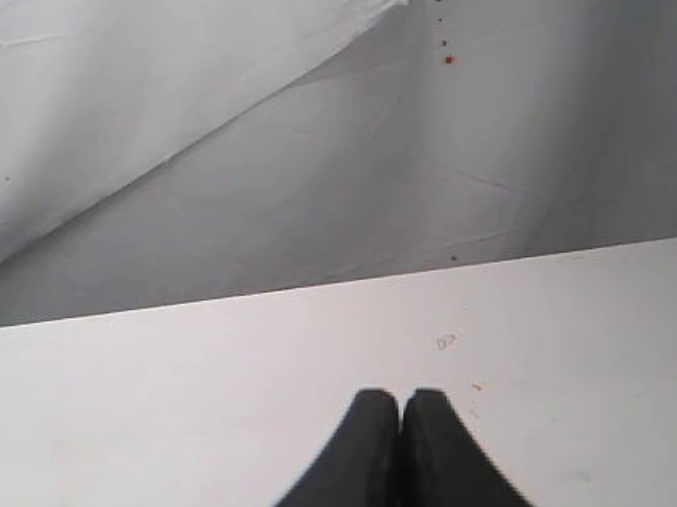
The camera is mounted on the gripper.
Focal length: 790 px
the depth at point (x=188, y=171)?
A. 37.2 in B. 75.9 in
A
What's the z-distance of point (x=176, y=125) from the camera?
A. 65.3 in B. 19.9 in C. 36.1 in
C
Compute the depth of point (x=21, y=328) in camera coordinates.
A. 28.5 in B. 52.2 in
A
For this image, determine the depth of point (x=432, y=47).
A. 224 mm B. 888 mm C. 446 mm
B
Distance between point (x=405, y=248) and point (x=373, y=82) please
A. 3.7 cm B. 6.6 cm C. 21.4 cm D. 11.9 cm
C
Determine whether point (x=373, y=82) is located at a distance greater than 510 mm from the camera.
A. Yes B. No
A
